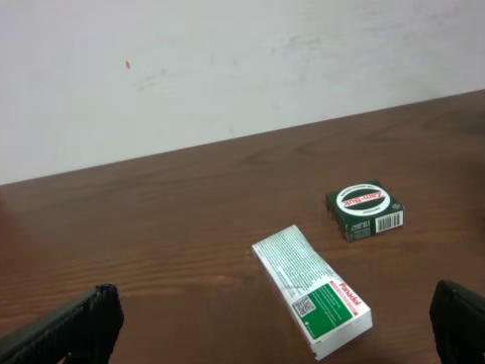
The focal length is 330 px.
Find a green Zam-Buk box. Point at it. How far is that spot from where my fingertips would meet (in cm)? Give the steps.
Where the fingertips would meet: pixel (264, 298), depth ≈ 9.5 cm
Green Zam-Buk box: pixel (368, 211), depth ≈ 33.5 cm
Ahead = object depth - fingertip depth = 33.5 - 9.5 = 24.0 cm
Right of the fingertips ≈ 10.3 cm
Down from the fingertips ≈ -0.4 cm
Distance = sqrt(ahead^2 + right^2 + down^2) = sqrt(24.0^2 + 10.3^2 + (-0.4)^2) = 26.1 cm
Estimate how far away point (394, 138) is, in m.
0.503
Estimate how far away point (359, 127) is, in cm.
55.4
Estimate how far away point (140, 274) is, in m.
0.357
